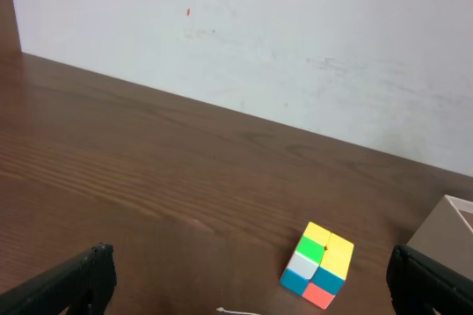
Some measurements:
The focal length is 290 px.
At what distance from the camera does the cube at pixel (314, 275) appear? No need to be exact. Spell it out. Twenty-six centimetres
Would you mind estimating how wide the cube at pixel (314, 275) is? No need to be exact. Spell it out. Five centimetres
